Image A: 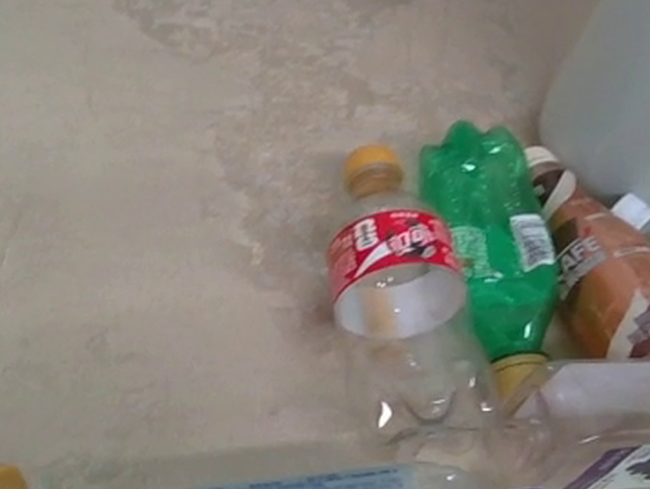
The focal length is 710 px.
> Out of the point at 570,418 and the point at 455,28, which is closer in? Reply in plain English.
The point at 570,418 is closer.
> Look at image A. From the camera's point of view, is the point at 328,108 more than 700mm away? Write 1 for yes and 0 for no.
0
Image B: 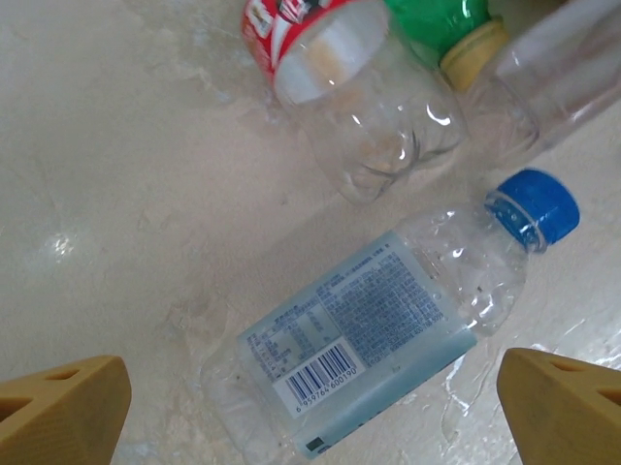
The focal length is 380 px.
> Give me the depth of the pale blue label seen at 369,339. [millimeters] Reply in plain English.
Maybe 136mm.
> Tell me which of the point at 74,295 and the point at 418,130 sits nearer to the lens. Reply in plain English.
The closer one is the point at 418,130.
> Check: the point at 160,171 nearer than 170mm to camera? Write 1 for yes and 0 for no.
0
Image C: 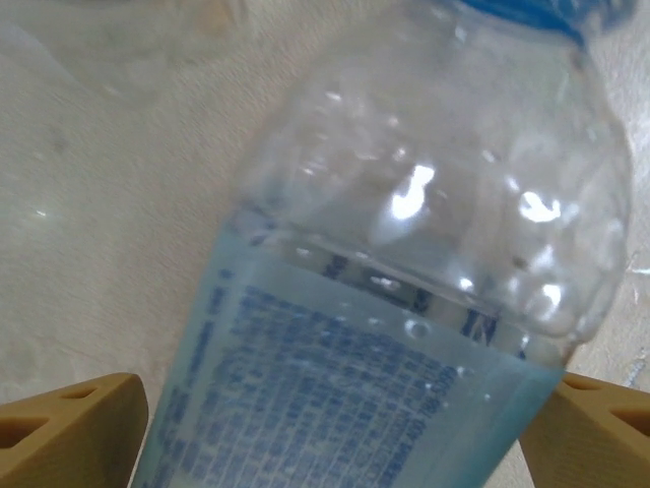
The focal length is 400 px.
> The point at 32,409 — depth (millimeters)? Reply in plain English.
Close to 73mm.
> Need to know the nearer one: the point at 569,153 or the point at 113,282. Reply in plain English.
the point at 569,153
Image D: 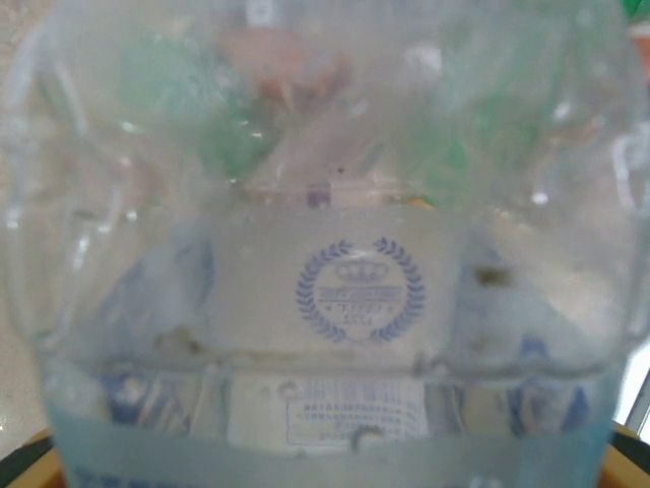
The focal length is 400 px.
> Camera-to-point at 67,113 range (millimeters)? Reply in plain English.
Approximately 312mm.
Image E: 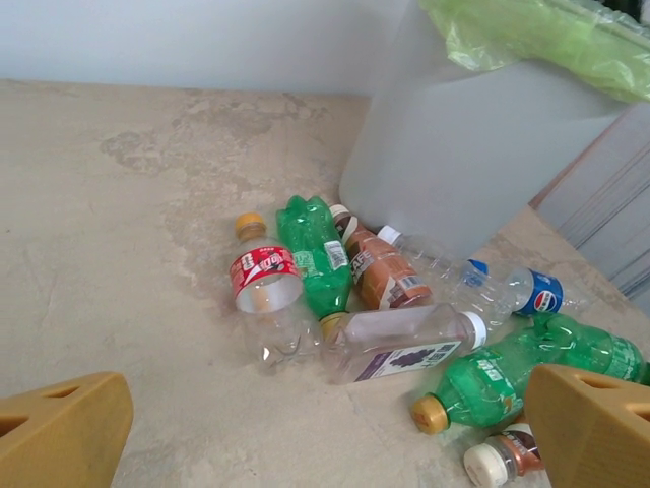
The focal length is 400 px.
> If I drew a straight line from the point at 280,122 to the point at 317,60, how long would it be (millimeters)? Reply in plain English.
Straight line: 163mm.
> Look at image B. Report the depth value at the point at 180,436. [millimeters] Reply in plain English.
About 198mm from the camera.
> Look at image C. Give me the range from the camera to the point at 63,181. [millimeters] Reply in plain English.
105mm from the camera.
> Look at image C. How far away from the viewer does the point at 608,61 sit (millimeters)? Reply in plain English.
Estimated at 85mm.
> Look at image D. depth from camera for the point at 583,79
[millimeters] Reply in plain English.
Roughly 300mm from the viewpoint.
